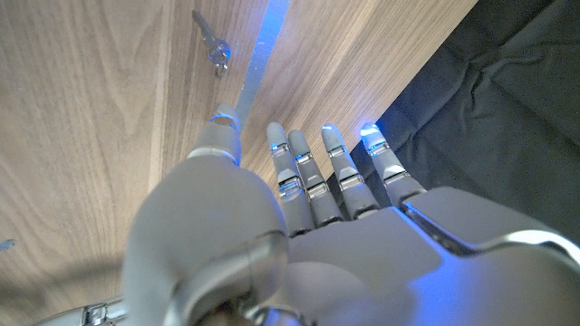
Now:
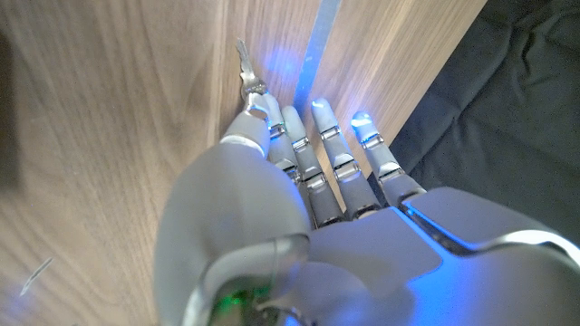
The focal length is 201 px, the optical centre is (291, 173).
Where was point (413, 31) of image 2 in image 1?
[371, 43]
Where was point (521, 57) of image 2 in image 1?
[470, 92]
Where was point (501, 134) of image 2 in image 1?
[444, 157]
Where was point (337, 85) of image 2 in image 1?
[292, 75]
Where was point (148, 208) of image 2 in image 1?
[94, 143]
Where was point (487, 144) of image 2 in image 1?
[431, 163]
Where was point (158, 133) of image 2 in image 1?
[105, 73]
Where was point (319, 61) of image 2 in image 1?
[272, 47]
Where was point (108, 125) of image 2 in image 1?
[55, 53]
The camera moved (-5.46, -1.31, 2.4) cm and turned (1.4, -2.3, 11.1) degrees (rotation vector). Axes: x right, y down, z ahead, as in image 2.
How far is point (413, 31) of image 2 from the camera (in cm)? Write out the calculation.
Match in image 1: (371, 43)
Lens distortion: small, but non-square pixels can throw off triangulation
Depth by eye ≈ 21.7 cm
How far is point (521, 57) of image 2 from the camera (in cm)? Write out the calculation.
Match in image 1: (470, 92)
Lens distortion: small, but non-square pixels can throw off triangulation
Depth by eye ≈ 27.4 cm
